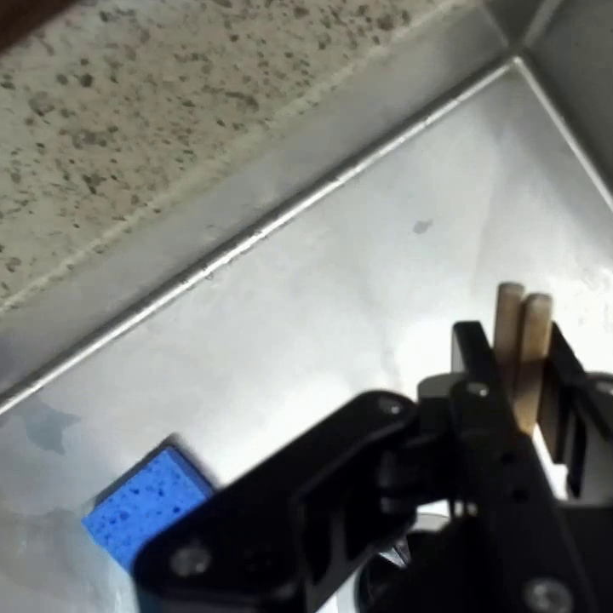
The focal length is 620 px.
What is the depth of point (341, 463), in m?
0.103
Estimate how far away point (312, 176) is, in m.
0.386
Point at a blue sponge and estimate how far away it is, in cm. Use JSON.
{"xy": [161, 488], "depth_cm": 40.7}
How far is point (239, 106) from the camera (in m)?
0.254
